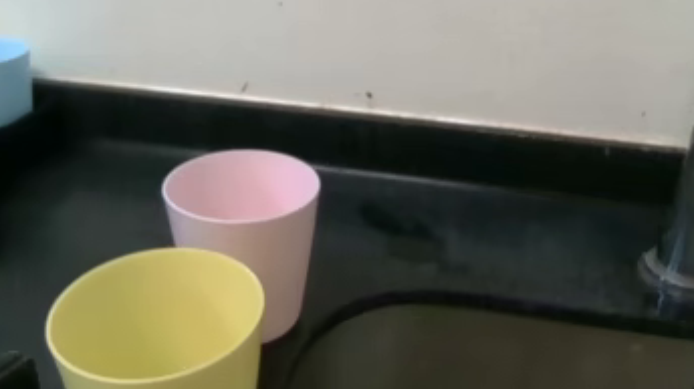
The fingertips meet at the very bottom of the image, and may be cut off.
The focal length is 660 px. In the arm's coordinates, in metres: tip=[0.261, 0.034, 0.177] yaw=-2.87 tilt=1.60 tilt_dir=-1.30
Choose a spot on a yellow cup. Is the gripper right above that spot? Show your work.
Yellow cup: pixel (154, 319)
Where the gripper would land: below the image
Error right in the image ~ -0.086 m
Error up in the image ~ 0.142 m
Image right, in the arm's axes = (cos(yaw), sin(yaw)) = (cos(-2.87), sin(-2.87)) = (-0.963, -0.268)
Image up, in the arm's axes = (-sin(yaw), cos(yaw)) = (0.268, -0.963)
Move = error right * image right + error up * image up = -0.086 * (-0.963, -0.268) + 0.142 * (0.268, -0.963) = (0.121, -0.114) m
New position = tip + move = (0.261, 0.034) + (0.121, -0.114) = (0.382, -0.080) m
Length of the move = sqrt(0.121**2 + (-0.114)**2) = 0.166 m
Lined up (within 0.02 m)? 0.166 >= 0.02, so no
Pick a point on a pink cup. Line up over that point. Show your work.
Pink cup: pixel (239, 194)
Where the gripper would land: below the image
Error right in the image ~ -0.067 m
Error up in the image ~ 0.238 m
Image right, in the arm's axes = (cos(yaw), sin(yaw)) = (cos(-2.87), sin(-2.87)) = (-0.963, -0.268)
Image up, in the arm's axes = (-sin(yaw), cos(yaw)) = (0.268, -0.963)
Move = error right * image right + error up * image up = -0.067 * (-0.963, -0.268) + 0.238 * (0.268, -0.963) = (0.128, -0.211) m
New position = tip + move = (0.261, 0.034) + (0.128, -0.211) = (0.389, -0.177) m
Length of the move = sqrt(0.128**2 + (-0.211)**2) = 0.247 m
Lined up already (within 0.02 m)? 0.247 >= 0.02, so no
